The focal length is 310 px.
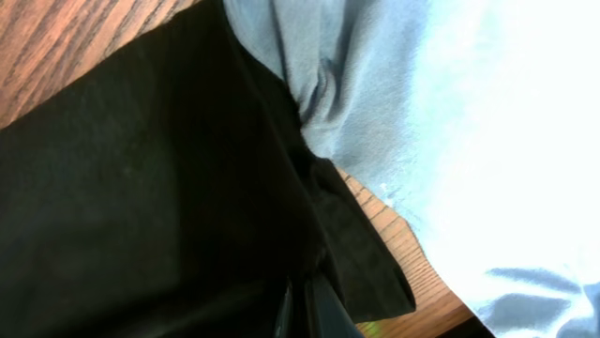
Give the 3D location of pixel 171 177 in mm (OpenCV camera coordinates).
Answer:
(-59, 5, 142)

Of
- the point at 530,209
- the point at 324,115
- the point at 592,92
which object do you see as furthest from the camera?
the point at 530,209

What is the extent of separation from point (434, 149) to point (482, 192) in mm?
45

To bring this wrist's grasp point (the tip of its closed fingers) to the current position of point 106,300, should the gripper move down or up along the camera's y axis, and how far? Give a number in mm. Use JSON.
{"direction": "down", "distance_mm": 38}

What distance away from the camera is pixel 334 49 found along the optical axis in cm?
11.5

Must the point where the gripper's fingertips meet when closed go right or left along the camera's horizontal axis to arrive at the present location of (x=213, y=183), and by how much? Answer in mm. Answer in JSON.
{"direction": "left", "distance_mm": 40}

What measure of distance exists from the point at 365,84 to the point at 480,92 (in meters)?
0.057

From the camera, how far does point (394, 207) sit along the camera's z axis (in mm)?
165

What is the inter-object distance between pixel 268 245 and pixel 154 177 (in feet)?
0.219

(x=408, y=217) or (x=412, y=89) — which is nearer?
(x=412, y=89)

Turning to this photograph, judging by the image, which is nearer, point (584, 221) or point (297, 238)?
point (297, 238)

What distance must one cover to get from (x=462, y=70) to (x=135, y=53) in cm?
13.4

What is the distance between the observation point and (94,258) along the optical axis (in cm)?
15.3

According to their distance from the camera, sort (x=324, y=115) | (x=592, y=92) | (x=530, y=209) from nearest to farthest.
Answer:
(x=324, y=115) → (x=592, y=92) → (x=530, y=209)

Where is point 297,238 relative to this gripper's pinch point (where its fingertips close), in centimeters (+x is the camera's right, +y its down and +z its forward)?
(0.0, 0.2, 6.5)

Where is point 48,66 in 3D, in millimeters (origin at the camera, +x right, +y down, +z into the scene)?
(-94, -38, 114)

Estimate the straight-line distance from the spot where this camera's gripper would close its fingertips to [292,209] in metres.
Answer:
0.059

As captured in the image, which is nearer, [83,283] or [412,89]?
[412,89]

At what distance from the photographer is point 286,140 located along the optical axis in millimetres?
133

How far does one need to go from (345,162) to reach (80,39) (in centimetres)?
11.8

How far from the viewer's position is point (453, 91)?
13.4 centimetres

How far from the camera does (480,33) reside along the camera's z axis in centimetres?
12.3

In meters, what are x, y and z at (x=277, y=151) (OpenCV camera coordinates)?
(-0.009, -0.007, 0.136)

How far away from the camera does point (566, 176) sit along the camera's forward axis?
16.7 centimetres

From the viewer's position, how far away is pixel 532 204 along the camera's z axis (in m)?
0.175

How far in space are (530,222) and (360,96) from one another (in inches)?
5.59

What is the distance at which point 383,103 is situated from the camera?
0.133 metres
